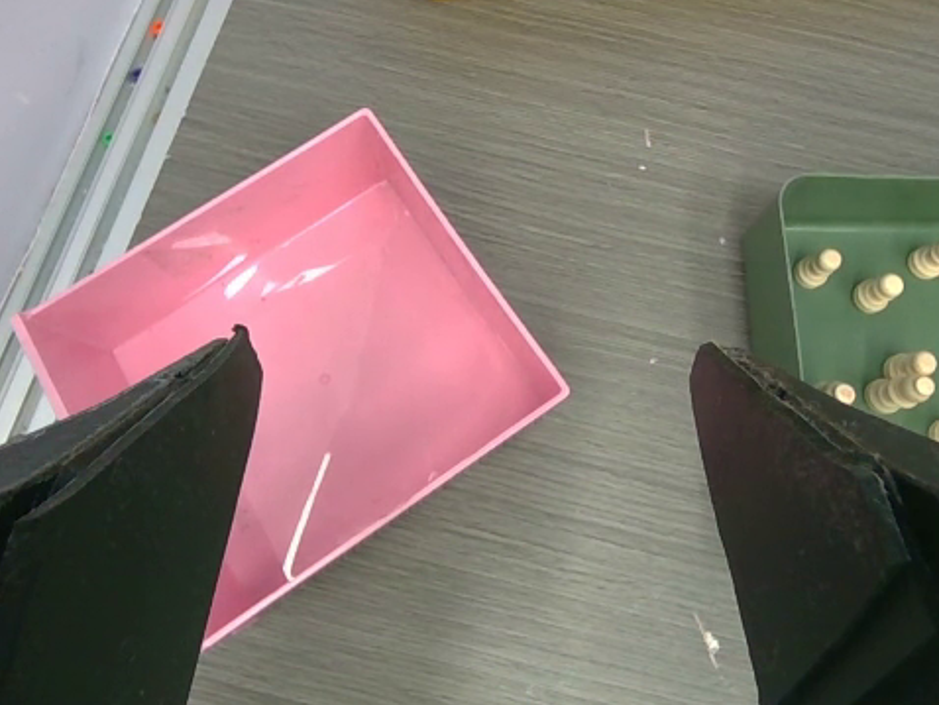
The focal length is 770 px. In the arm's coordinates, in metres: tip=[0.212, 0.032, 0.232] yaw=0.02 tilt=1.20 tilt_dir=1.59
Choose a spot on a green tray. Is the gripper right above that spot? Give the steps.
Green tray: at (771, 271)
Spot straight below the gripper: (484, 438)
Error right in the image ≈ 0.128 m
Error up in the image ≈ 0.076 m
Image right, in the arm's axes = (cos(yaw), sin(yaw)) = (cos(0.02), sin(0.02)) = (1.000, 0.020)
Image up, in the arm's axes = (-sin(yaw), cos(yaw)) = (-0.020, 1.000)
Move = error right × image right + error up × image up = 0.128 × (1.000, 0.020) + 0.076 × (-0.020, 1.000) = (0.126, 0.079) m
Goal = tip + move = (0.212, 0.032) + (0.126, 0.079) = (0.338, 0.111) m
Length of the move = √(0.126² + 0.079²) = 0.149 m
Lined up (within 0.02 m)? 0.149 ≥ 0.02, so no
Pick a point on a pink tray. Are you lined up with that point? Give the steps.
Pink tray: at (289, 379)
Spot straight below the gripper: (484, 438)
Error right in the image ≈ -0.093 m
Error up in the image ≈ 0.034 m
Image right, in the arm's axes = (cos(yaw), sin(yaw)) = (cos(0.02), sin(0.02)) = (1.000, 0.020)
Image up, in the arm's axes = (-sin(yaw), cos(yaw)) = (-0.020, 1.000)
Move = error right × image right + error up × image up = -0.093 × (1.000, 0.020) + 0.034 × (-0.020, 1.000) = (-0.094, 0.032) m
Goal = tip + move = (0.212, 0.032) + (-0.094, 0.032) = (0.118, 0.064) m
Length of the move = √((-0.094)² + 0.032²) = 0.099 m
Lined up (within 0.02 m)? 0.099 ≥ 0.02, so no
